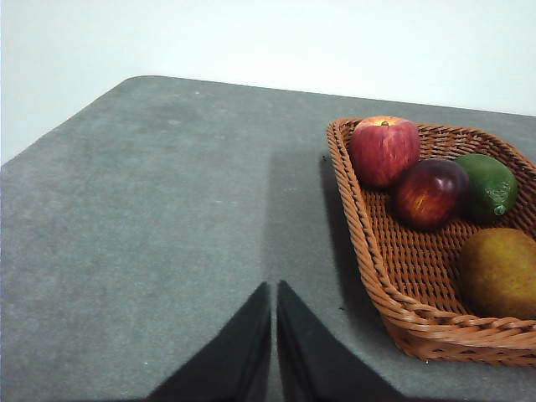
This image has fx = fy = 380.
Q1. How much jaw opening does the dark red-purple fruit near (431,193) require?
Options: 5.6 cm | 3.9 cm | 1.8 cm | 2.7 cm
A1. 5.6 cm

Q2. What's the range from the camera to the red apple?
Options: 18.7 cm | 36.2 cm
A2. 36.2 cm

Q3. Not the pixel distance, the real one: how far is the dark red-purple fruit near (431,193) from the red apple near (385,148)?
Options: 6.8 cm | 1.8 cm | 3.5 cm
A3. 6.8 cm

